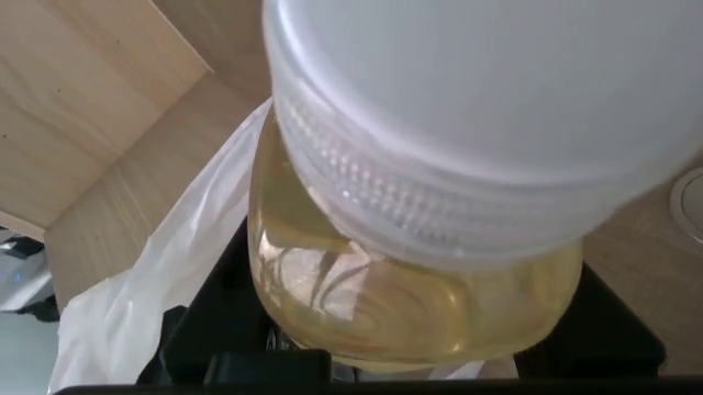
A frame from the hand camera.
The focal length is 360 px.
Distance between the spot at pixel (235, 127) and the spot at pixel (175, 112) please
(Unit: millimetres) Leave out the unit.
145

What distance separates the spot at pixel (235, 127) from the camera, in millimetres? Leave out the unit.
441

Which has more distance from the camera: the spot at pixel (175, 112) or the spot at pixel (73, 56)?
spot at pixel (175, 112)

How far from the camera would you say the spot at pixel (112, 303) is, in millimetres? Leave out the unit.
238

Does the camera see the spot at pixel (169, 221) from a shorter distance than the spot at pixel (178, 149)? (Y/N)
Y

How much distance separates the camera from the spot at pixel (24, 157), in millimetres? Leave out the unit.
448

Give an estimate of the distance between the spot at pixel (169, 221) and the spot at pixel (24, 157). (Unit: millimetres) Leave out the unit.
336

